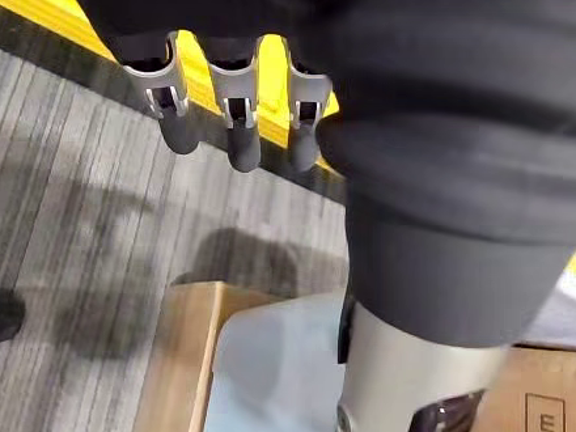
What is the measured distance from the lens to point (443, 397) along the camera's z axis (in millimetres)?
92

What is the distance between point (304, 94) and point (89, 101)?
52.0 cm

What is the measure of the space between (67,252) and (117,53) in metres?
0.49

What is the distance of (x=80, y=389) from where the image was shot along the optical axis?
1.712 feet

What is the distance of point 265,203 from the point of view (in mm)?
694

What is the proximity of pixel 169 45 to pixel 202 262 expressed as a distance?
51.8 cm

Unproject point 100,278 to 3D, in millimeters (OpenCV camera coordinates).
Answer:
(-248, 83, 550)

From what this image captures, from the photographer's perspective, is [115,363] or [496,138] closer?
[496,138]

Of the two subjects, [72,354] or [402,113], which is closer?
[402,113]

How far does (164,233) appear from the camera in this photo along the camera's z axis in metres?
0.60

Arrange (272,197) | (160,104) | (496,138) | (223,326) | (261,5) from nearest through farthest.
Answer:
(496,138), (261,5), (160,104), (223,326), (272,197)

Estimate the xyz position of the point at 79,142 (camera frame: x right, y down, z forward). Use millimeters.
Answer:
(-280, -100, 562)

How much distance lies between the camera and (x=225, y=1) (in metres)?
0.08

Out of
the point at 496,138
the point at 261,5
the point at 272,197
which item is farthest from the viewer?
the point at 272,197

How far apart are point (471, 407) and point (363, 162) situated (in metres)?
0.07

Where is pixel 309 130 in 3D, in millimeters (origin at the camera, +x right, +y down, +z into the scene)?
(10, -37, 169)

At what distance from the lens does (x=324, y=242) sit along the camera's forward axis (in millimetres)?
750

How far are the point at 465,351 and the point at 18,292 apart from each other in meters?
0.56

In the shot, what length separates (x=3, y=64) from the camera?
532 mm

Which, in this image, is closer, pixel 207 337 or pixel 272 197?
pixel 207 337

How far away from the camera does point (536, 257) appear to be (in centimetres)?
6.2

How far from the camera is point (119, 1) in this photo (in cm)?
9.1
